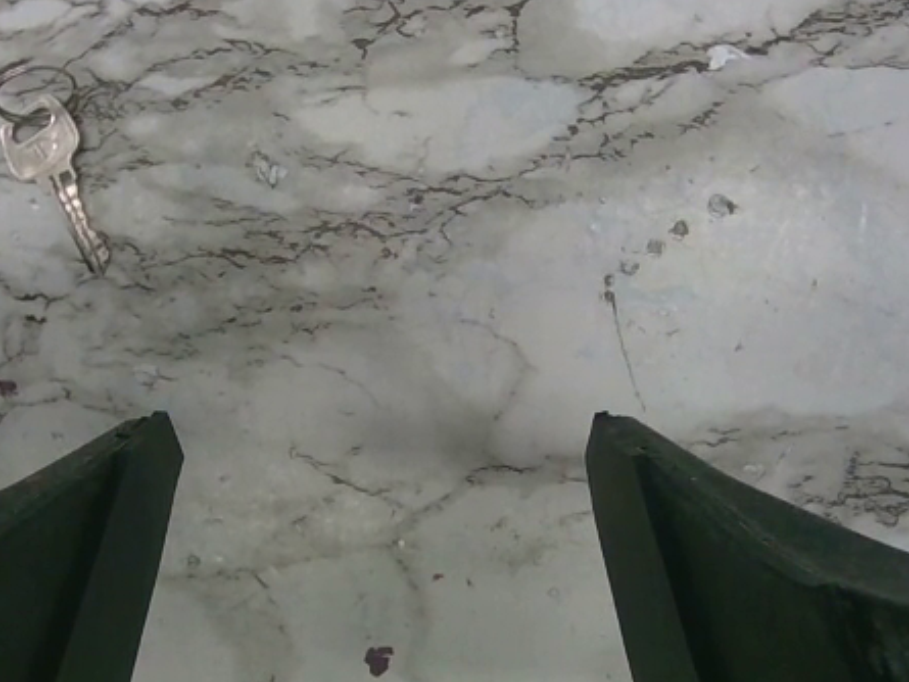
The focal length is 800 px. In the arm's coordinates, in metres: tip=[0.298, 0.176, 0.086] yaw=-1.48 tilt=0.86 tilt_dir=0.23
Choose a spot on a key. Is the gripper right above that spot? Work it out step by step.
Key: pixel (41, 156)
Where the gripper would land: (432, 401)
Error right in the picture ≈ -0.113 m
Error up in the picture ≈ 0.072 m
Picture right, in the arm's axes = (cos(yaw), sin(yaw)) = (cos(-1.48), sin(-1.48)) = (0.091, -0.996)
Picture up, in the arm's axes = (-sin(yaw), cos(yaw)) = (0.996, 0.091)
Move = error right * picture right + error up * picture up = -0.113 * (0.091, -0.996) + 0.072 * (0.996, 0.091) = (0.061, 0.119) m
Goal = tip + move = (0.298, 0.176) + (0.061, 0.119) = (0.359, 0.295) m
Distance to move = sqrt(0.061^2 + 0.119^2) = 0.134 m
Lined up (within 0.02 m)? 0.134 >= 0.02, so no
